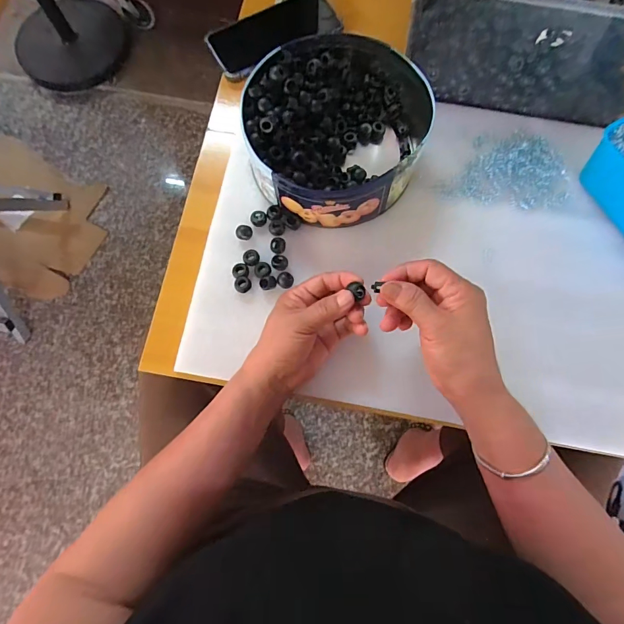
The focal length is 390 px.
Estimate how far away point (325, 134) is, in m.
0.379
